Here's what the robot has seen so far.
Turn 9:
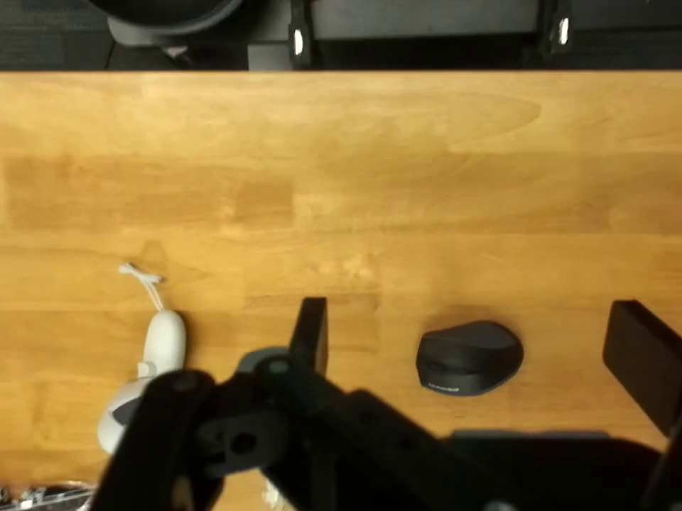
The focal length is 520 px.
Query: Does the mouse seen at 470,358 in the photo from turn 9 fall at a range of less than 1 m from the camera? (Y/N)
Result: Y.
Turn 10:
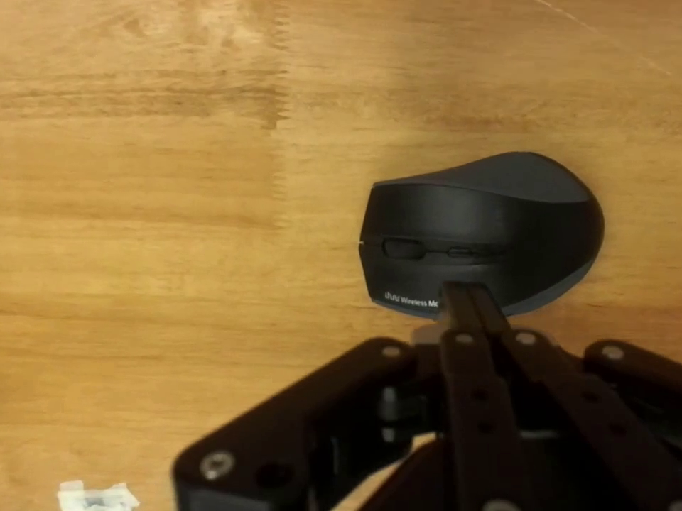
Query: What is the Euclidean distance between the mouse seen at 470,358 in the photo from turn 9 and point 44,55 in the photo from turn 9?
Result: 1.28 m.
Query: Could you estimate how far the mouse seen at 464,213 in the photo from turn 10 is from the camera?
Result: 0.20 m.
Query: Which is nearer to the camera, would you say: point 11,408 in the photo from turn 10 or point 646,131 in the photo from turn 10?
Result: Point 646,131 in the photo from turn 10.
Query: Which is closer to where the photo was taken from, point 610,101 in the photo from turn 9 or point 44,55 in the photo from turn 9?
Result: Point 610,101 in the photo from turn 9.
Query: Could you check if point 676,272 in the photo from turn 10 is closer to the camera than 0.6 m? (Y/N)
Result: Y.
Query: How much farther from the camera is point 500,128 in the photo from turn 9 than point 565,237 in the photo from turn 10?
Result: 0.27 m.
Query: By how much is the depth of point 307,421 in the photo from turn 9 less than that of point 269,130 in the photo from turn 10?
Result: 0.14 m.
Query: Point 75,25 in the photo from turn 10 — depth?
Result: 0.23 m.
